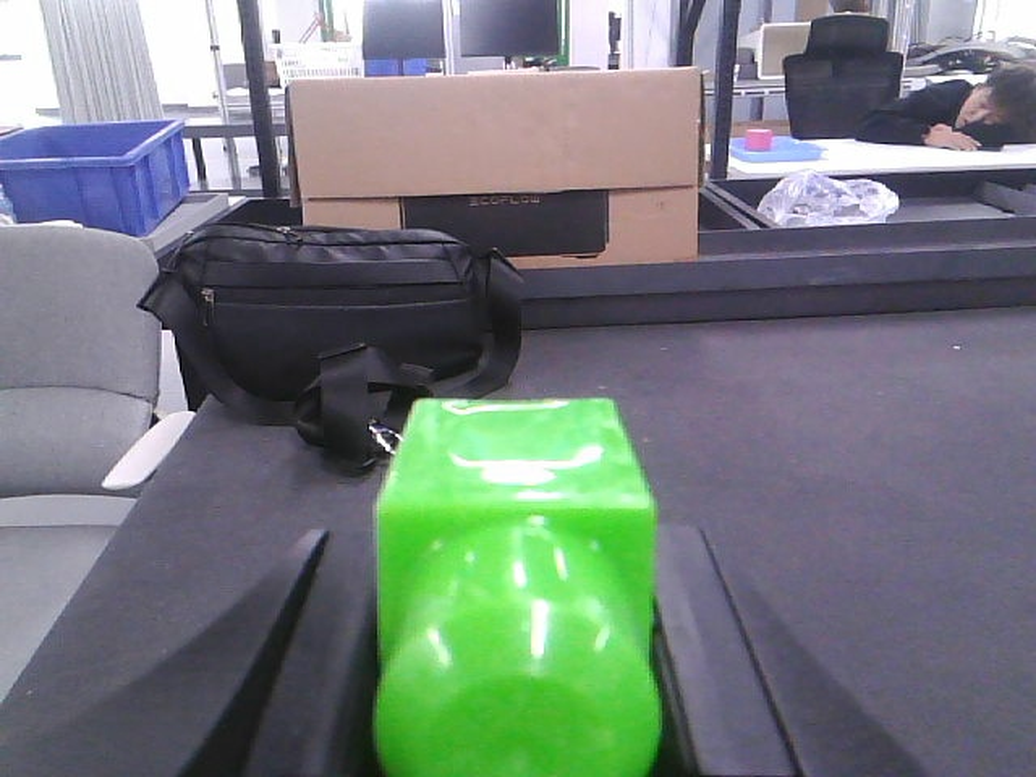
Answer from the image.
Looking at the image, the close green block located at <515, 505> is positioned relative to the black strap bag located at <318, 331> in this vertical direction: down.
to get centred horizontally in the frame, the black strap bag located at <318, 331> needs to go right.
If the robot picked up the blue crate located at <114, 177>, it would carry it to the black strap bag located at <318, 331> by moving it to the right in the frame.
